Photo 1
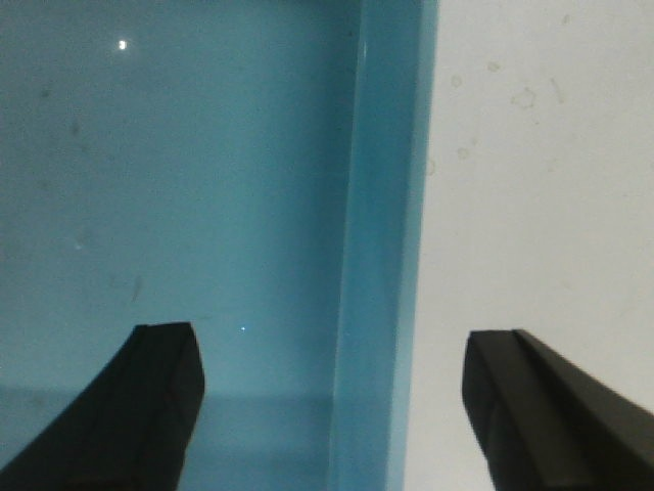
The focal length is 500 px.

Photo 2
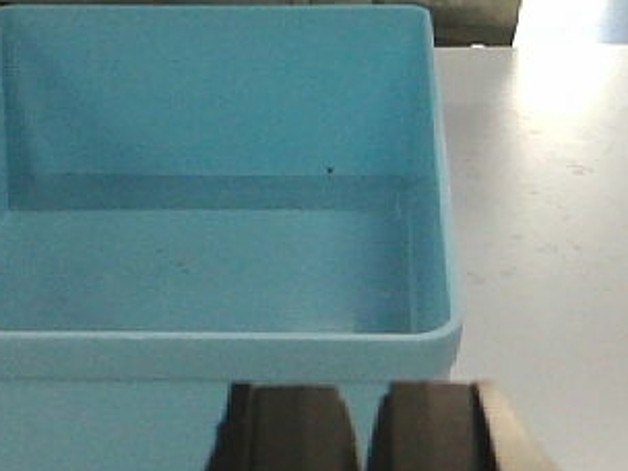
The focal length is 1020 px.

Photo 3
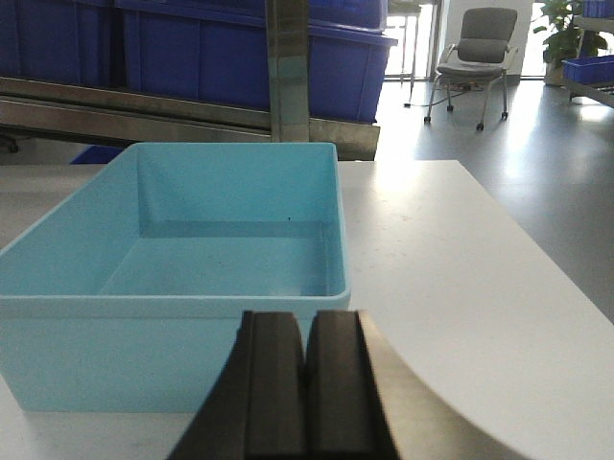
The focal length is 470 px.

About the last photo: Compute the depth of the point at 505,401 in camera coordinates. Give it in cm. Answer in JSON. {"answer_cm": 35}
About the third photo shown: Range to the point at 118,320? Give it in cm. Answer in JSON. {"answer_cm": 29}
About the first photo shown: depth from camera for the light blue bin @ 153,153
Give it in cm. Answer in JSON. {"answer_cm": 21}
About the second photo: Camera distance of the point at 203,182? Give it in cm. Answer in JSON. {"answer_cm": 59}
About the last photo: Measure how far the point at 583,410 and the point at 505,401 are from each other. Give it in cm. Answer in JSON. {"answer_cm": 5}
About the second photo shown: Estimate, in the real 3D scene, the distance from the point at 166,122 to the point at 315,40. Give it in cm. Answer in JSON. {"answer_cm": 10}
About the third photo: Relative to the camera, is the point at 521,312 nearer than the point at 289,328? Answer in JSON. {"answer": false}
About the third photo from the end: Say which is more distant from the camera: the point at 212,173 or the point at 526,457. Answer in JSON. {"answer": "point at 212,173"}
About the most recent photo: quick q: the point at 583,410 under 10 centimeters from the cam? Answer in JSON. {"answer": false}
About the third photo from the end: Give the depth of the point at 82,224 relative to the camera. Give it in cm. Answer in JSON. {"answer_cm": 21}
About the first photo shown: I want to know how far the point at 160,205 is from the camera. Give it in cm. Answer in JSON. {"answer_cm": 21}
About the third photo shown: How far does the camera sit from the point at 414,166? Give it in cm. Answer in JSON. {"answer_cm": 80}
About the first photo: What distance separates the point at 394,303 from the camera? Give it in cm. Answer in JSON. {"answer_cm": 21}
